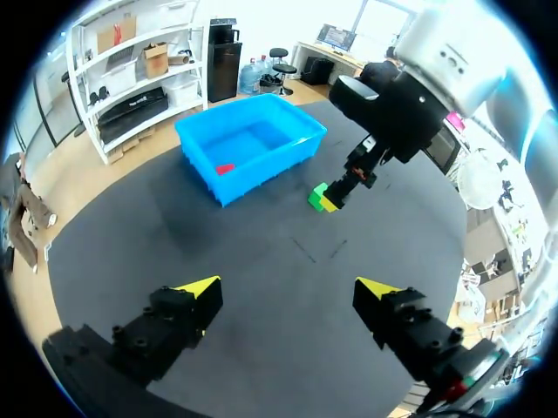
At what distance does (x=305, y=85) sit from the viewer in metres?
2.229

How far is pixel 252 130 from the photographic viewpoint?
36.5 centimetres

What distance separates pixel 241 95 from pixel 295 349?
225.0cm

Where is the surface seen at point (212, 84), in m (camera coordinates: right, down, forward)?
(-0.750, -1.293, 1.389)

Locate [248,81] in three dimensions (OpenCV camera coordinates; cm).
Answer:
(-42.9, -147.3, 163.4)

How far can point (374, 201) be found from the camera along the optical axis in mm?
345

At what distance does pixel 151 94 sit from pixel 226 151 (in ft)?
5.375

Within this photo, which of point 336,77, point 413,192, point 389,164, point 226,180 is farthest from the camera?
point 336,77

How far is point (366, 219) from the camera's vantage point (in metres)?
0.315

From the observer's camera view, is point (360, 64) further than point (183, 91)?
Yes

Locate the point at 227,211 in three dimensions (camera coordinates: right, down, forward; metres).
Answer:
(-0.091, -0.003, 0.268)

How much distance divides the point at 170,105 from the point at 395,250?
1.915 meters

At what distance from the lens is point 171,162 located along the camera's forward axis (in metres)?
0.290

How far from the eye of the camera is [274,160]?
26.8 centimetres

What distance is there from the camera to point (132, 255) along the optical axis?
0.644 feet

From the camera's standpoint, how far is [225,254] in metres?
0.235

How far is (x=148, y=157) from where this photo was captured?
42.56 inches

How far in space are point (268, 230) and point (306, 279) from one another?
89mm

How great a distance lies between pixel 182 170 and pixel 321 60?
2800 millimetres

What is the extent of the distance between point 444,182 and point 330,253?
61.6cm

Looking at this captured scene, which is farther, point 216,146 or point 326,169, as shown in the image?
point 326,169

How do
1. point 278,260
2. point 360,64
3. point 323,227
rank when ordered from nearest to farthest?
point 278,260 → point 323,227 → point 360,64
